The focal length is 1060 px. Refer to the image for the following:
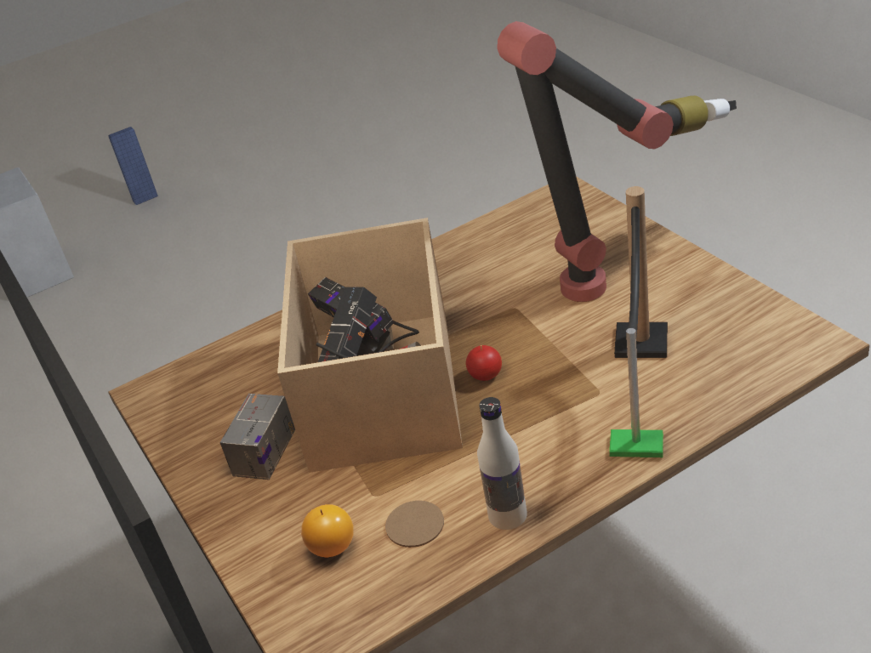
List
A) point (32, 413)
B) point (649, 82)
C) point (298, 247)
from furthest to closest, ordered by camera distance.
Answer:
point (649, 82)
point (32, 413)
point (298, 247)

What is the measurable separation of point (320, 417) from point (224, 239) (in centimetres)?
218.0

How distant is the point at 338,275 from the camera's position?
1.984 metres

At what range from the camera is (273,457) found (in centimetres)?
178.4

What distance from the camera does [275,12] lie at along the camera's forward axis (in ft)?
17.967

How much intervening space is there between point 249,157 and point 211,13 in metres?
1.757

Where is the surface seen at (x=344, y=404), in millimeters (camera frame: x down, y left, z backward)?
(124, 144, -1688)

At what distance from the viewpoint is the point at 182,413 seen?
1.947 meters

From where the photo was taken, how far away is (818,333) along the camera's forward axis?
6.088 ft

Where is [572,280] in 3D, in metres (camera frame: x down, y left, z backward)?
(-0.089, -0.262, -2.027)

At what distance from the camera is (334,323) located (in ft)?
5.823

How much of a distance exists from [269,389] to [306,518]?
0.415 m

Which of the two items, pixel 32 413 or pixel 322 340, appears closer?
pixel 322 340

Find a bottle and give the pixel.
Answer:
(500, 469)

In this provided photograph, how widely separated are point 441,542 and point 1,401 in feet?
6.795

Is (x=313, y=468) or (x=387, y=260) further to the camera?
(x=387, y=260)

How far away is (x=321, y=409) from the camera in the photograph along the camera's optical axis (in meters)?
1.691

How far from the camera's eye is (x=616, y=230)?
86.69 inches
